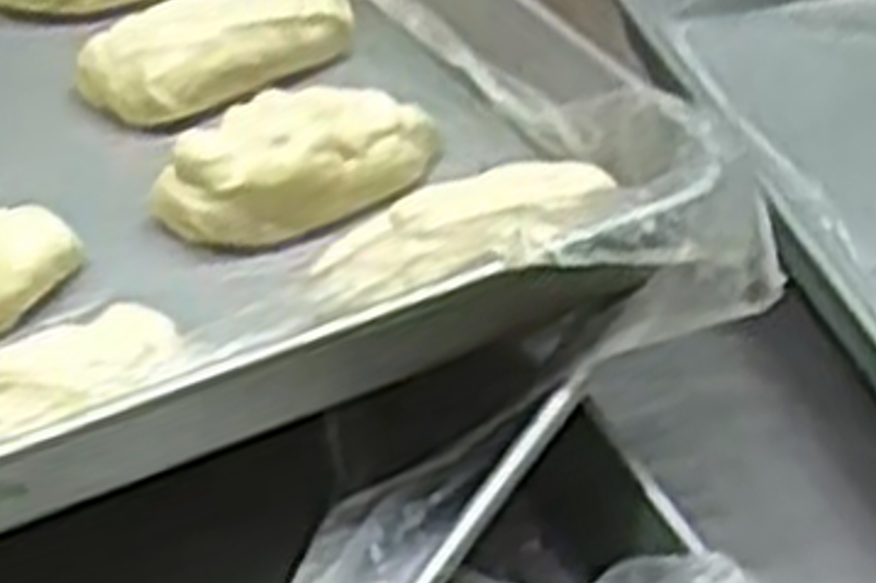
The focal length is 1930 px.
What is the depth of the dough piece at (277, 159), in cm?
69.1
